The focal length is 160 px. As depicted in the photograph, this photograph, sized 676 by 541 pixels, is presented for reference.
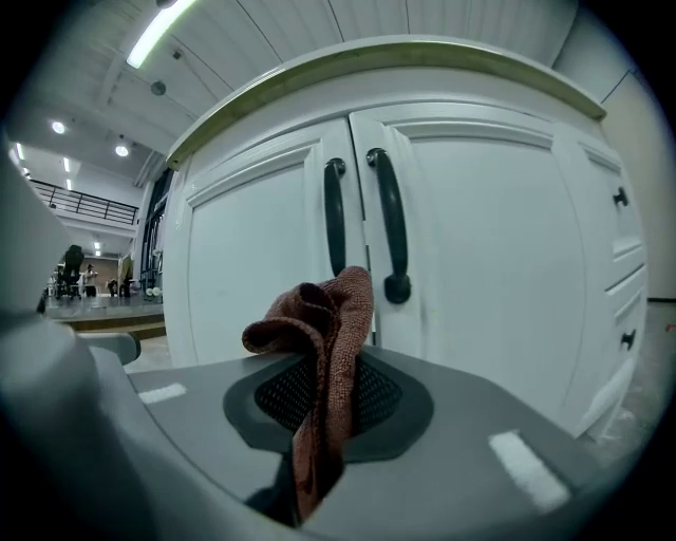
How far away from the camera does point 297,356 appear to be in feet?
0.252

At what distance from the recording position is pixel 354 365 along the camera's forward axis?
0.081m

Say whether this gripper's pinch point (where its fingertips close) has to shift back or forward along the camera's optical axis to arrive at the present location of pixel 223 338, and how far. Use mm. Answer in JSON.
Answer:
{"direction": "forward", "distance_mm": 49}

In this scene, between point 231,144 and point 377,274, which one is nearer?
point 377,274

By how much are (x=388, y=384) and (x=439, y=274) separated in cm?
8.2

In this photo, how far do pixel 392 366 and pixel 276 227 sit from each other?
14.3 cm

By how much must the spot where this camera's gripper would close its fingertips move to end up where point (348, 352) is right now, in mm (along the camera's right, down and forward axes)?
(13, -7, -27)

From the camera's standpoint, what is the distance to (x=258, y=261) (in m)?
0.148

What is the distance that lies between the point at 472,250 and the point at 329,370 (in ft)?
0.420

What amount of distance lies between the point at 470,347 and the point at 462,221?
3.82 inches

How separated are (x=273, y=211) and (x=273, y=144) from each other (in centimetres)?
8.7

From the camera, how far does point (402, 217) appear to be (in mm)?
89

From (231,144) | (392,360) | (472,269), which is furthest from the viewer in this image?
(231,144)

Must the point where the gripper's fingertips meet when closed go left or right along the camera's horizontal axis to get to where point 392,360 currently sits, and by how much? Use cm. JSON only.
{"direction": "right", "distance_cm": 3.6}

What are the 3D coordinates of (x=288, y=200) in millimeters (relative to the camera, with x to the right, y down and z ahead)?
(-46, -63, 145)

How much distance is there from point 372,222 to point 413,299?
2.51 inches

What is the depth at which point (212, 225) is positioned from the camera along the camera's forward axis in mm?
173

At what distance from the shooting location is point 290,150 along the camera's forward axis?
144 mm

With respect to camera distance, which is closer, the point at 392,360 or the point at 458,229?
the point at 392,360

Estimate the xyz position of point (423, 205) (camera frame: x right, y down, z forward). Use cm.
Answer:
(6.5, -4.6, 10.8)

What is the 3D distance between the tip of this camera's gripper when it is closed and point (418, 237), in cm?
9.9

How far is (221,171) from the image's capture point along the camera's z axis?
172 mm

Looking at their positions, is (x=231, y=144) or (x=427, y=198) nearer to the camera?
(x=427, y=198)

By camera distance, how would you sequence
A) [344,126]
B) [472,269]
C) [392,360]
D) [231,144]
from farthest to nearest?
1. [231,144]
2. [344,126]
3. [472,269]
4. [392,360]

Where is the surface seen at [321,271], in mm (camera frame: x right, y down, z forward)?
(-12, 4, 127)

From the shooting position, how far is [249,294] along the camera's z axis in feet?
0.487

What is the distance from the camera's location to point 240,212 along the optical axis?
161mm
